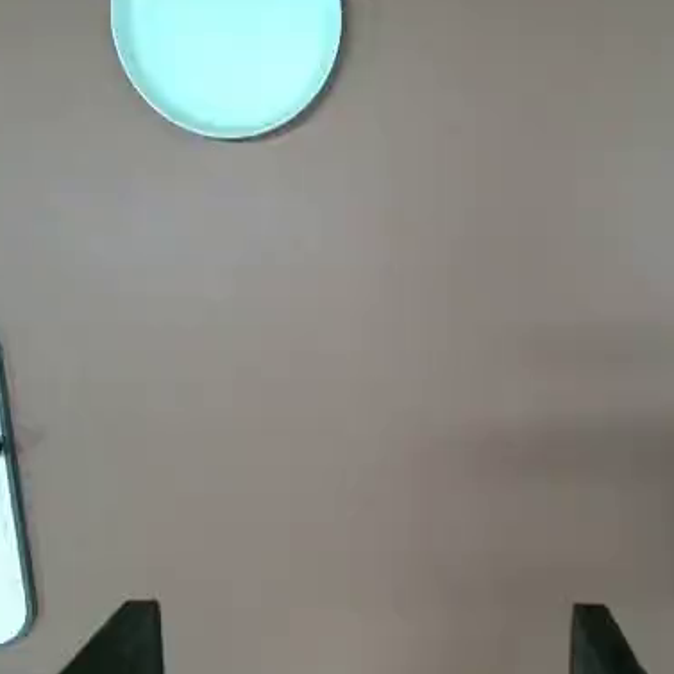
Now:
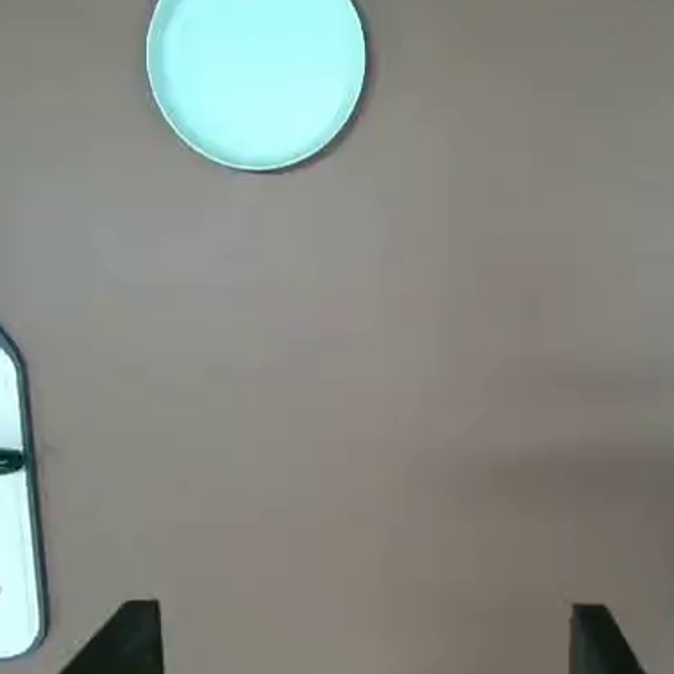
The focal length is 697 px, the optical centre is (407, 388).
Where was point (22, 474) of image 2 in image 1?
[1, 460]
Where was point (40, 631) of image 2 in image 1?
[27, 618]
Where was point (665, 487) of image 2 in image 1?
[663, 459]
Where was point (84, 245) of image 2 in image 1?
[56, 222]
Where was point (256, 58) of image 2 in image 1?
[227, 19]
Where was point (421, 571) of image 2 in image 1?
[412, 550]
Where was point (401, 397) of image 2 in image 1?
[388, 373]
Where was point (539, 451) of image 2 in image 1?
[531, 425]
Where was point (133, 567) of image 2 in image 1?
[119, 552]
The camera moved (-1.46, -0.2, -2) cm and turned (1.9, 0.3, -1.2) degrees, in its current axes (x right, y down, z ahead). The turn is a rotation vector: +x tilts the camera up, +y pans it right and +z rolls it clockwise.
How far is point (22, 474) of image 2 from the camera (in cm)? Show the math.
Same point in image 1: (1, 460)
Lens distortion: small
Without the rotation = (1, 460) rotated by (-1.9, -0.3, 1.2) degrees = (-7, 475)
Parallax in x = -7 - 22 = -29 px
Pixels from centre = -7 - 407 = -414 px
Depth = (focal length * move right - pixels from centre * move ahead) / parallax = (697 * (-1.46) - (-414) * (-2)) / (-29) = (-1017.62 - 828) / (-29) = -1845.62 / (-29) = 63.6 cm
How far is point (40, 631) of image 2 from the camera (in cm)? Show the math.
Same point in image 1: (27, 618)
Lens distortion: small
Without the rotation = (27, 618) rotated by (-1.9, -0.3, 1.2) degrees = (13, 636)
Parallax in x = 13 - 40 = -27 px
Pixels from centre = 13 - 407 = -394 px
Depth = (focal length * move right - pixels from centre * move ahead) / parallax = (697 * (-1.46) - (-394) * (-2)) / (-27) = (-1017.62 - 788) / (-27) = -1805.62 / (-27) = 66.9 cm
